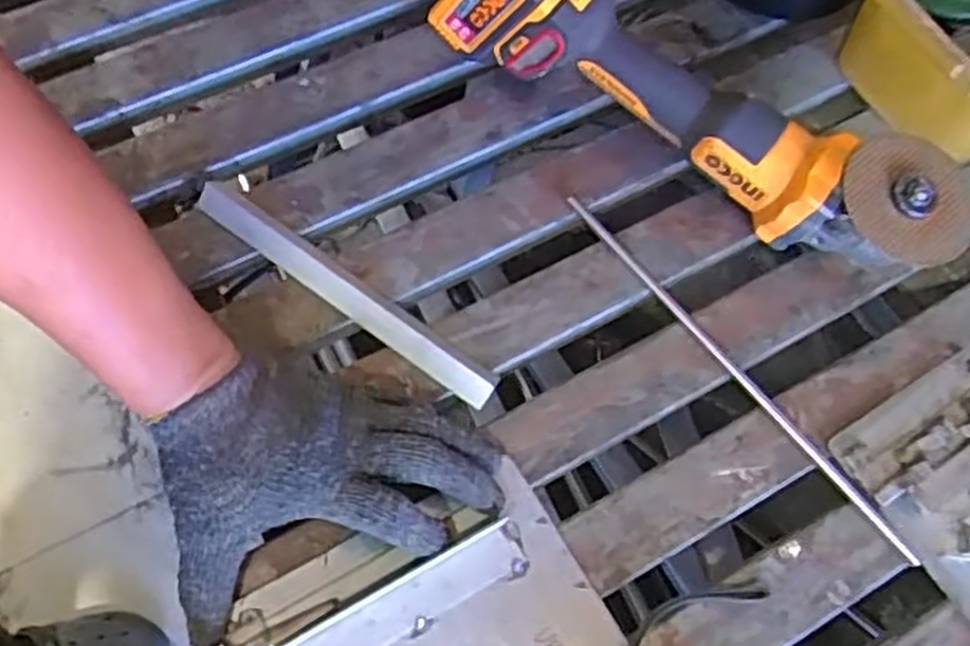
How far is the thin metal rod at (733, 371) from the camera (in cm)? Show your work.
Edges: (569, 197), (919, 560)
True span ~ 33.0 cm
Apparent span = sqrt((919 - 569)**2 + (560 - 197)**2) = 504 px
Focal length ~ 840 px
Depth = focal length * true span / apparent span = 840 * 33.0 / 504 = 55.0 cm
